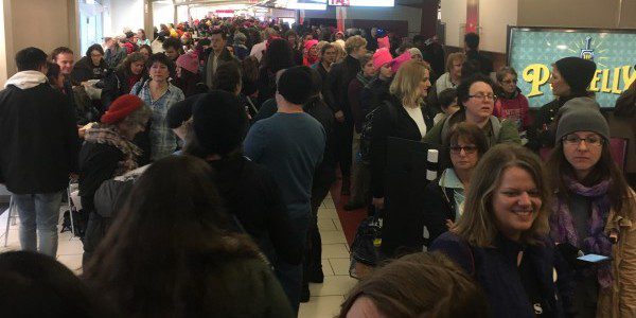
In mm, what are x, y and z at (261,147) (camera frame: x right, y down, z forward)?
(-293, -58, 3322)

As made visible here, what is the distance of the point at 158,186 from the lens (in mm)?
1704

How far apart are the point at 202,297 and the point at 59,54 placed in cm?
611

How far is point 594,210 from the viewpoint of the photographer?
2.74 metres

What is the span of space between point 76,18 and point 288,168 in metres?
8.52

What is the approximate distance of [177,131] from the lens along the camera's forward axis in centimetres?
400

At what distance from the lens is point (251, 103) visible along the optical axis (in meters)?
5.67

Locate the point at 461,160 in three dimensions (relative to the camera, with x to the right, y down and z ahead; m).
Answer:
(0.69, 0.01, 3.08)

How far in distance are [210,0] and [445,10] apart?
35.9 metres

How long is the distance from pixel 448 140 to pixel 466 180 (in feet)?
0.78

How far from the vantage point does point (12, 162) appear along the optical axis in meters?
4.47

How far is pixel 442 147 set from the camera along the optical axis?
3.36 m

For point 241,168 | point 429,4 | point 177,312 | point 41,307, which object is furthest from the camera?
point 429,4

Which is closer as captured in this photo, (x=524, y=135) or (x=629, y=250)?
(x=629, y=250)

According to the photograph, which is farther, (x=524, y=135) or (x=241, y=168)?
(x=524, y=135)

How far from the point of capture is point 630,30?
6.56 metres

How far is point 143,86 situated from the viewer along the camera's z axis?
525 centimetres

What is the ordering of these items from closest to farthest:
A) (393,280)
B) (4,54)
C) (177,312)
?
(393,280), (177,312), (4,54)

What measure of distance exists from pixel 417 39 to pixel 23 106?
27.8 ft

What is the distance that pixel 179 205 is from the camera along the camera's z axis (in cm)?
168

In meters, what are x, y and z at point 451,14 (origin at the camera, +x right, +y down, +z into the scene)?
(2.26, -2.46, 10.91)

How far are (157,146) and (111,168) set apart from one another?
1559 mm

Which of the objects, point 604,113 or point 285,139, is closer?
point 285,139
